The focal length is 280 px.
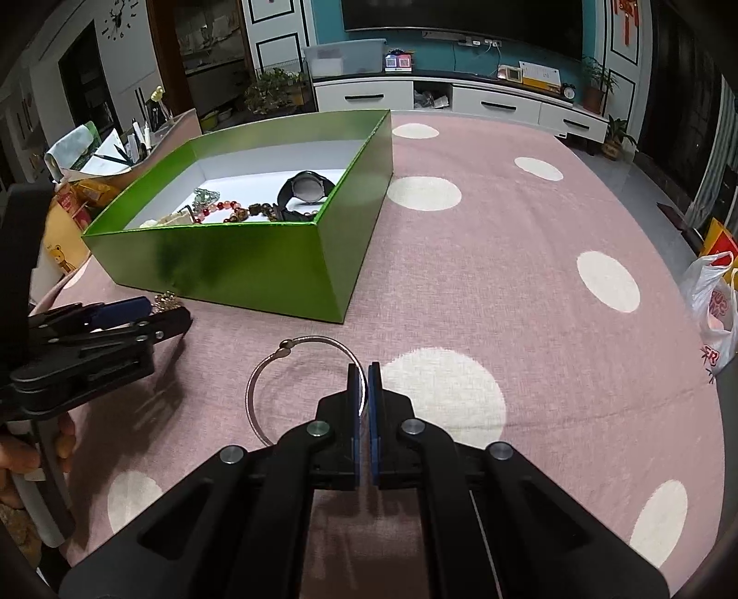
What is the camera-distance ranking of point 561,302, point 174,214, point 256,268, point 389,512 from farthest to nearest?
point 174,214
point 561,302
point 256,268
point 389,512

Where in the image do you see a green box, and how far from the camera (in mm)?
(240, 263), 144 mm

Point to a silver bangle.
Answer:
(277, 383)

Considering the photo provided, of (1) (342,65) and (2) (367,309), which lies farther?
(1) (342,65)

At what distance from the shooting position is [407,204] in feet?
0.811

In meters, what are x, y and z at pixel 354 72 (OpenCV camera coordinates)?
(-0.064, -1.373, 1.308)

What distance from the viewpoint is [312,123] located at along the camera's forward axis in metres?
0.259

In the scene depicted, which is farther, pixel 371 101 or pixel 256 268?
pixel 371 101

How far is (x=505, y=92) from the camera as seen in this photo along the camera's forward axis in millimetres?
1234

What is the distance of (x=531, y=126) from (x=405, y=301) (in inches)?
76.44

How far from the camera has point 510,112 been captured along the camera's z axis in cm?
132.5

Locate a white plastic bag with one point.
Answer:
(713,314)

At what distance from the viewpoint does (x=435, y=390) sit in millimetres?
141

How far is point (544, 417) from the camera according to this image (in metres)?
0.121

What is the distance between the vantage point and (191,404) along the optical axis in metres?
0.142

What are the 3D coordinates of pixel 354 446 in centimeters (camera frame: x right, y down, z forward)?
(-0.3, 4.4, 7.6)

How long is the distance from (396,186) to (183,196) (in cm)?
28.0

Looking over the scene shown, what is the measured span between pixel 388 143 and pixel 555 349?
222mm

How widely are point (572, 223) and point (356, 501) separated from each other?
0.962 ft

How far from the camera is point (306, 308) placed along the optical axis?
0.166 metres
